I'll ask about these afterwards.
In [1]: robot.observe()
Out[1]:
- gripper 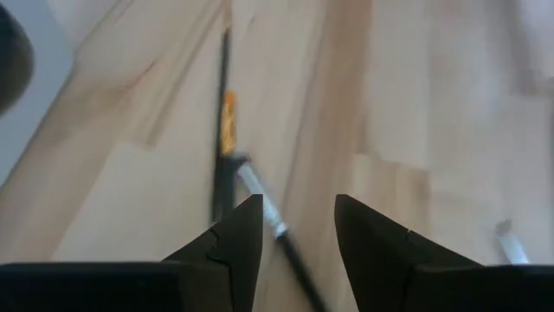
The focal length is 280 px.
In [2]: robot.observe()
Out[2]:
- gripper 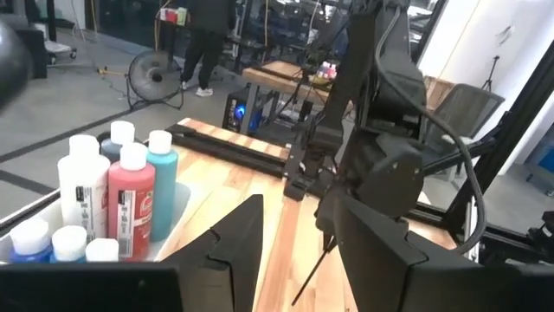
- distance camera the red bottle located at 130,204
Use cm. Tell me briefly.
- 32.2 centimeters from the camera.
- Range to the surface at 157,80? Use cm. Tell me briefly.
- That's 299.6 centimeters.
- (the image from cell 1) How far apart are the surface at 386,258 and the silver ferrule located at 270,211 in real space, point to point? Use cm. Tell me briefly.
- Estimated: 8.2 centimeters.
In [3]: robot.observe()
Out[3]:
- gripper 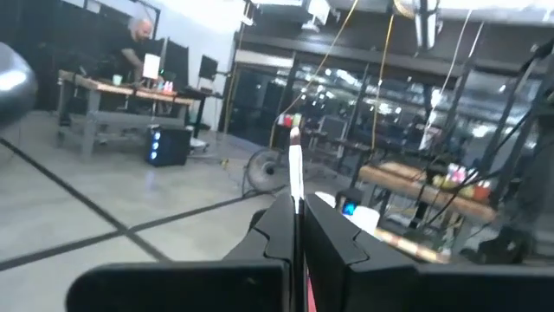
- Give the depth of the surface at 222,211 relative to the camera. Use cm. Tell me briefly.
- Its depth is about 260.3 centimeters.
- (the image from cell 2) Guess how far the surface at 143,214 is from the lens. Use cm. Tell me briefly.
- The camera is 34.0 centimeters from the surface at 143,214.
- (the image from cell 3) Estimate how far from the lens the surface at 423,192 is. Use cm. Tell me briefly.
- The depth is 160.8 centimeters.
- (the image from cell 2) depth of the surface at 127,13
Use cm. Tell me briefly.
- 423.4 centimeters.
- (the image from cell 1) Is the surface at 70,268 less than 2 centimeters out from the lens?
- No
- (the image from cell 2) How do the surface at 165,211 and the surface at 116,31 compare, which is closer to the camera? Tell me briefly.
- The surface at 165,211 is nearer.
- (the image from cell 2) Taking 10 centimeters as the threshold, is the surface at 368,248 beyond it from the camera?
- No
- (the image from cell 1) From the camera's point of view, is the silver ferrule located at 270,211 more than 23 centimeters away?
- No
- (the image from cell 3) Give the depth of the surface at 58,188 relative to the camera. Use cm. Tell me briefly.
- Roughly 220.8 centimeters from the viewpoint.
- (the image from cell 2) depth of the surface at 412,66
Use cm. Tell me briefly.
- The depth is 35.2 centimeters.
